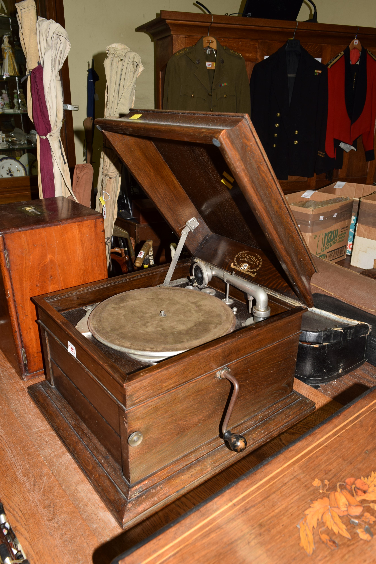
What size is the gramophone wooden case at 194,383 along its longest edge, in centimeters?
71.3
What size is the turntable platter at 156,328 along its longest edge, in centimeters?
25.5
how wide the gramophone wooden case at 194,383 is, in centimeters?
45.1
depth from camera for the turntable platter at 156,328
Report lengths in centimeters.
93.3
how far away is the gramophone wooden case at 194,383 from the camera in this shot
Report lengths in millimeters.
858
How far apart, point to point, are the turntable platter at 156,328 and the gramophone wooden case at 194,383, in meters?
0.129
